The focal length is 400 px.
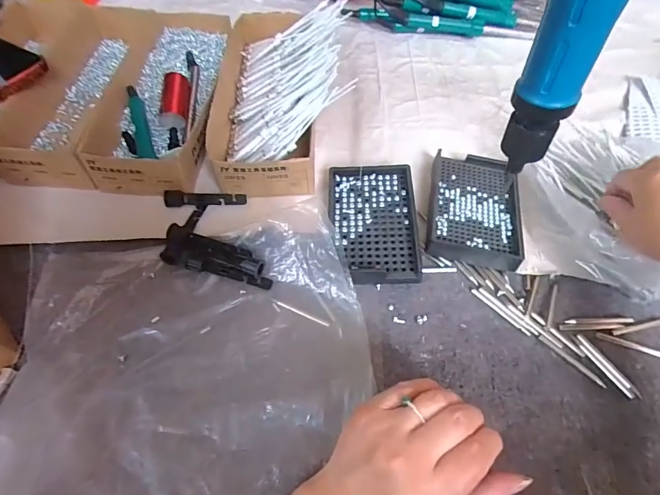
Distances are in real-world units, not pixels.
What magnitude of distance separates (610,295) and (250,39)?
558mm

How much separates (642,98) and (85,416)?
72.8 cm

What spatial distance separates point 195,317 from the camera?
357 mm

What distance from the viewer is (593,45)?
18.6 centimetres

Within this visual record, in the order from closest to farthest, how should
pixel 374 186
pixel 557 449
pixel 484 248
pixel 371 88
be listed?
1. pixel 557 449
2. pixel 484 248
3. pixel 374 186
4. pixel 371 88

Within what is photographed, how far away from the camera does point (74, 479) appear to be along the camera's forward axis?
0.927 feet

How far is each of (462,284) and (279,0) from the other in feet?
2.020

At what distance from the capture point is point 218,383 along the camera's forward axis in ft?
1.070

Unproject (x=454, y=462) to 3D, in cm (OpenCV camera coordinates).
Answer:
(6.8, 11.7, 21.8)

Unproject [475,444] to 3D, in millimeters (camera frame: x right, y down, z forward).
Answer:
(82, 111, 225)

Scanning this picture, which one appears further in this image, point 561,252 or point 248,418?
point 561,252

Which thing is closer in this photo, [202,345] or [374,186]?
[202,345]

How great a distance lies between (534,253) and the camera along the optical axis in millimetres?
407

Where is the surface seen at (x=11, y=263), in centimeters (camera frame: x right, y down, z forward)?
(-32.1, 1.6, 40.1)

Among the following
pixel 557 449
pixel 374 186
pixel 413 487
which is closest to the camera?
pixel 413 487

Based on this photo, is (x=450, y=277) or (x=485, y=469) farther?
(x=450, y=277)

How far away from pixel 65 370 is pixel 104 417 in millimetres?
51

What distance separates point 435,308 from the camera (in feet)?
1.212

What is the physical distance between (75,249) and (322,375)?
25.7 centimetres

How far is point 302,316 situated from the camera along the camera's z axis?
36.5 centimetres

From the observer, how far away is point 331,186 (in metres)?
0.437

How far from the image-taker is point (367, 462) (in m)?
0.232

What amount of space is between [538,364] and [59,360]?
397mm
